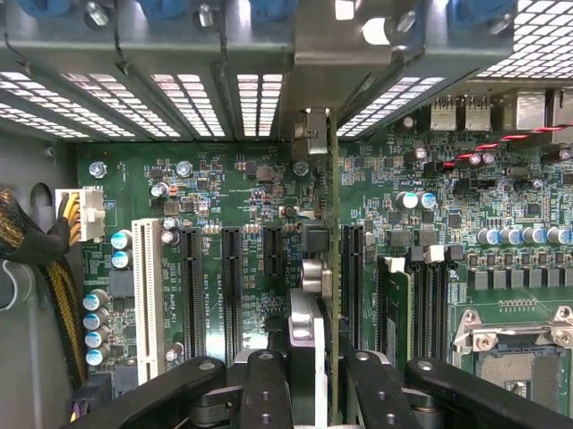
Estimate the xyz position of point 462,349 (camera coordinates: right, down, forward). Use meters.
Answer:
(0.097, 0.071, 0.191)

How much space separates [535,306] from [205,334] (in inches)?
7.15

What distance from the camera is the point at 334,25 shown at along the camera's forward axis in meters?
0.07

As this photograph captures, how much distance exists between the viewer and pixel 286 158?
0.18 meters

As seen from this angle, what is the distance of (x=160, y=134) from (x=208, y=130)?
0.92 inches

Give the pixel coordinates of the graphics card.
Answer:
(333,268)

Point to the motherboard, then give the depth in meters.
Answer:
(242, 188), 0.179 meters

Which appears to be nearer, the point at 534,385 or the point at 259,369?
the point at 259,369

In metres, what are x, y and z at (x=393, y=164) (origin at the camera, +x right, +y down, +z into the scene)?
(0.057, -0.028, 0.185)

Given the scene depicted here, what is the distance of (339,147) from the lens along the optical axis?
0.18 metres

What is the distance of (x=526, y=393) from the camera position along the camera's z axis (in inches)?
7.70

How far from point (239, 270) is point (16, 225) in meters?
0.10

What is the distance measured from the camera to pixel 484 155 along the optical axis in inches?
6.97

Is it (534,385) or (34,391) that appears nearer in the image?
(34,391)

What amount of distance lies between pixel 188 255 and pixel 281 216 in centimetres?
5.0

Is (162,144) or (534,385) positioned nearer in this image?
(162,144)

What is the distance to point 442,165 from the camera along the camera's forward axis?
0.17 meters

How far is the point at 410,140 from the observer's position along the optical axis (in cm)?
18.5

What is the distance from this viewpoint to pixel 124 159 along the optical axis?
17.3cm
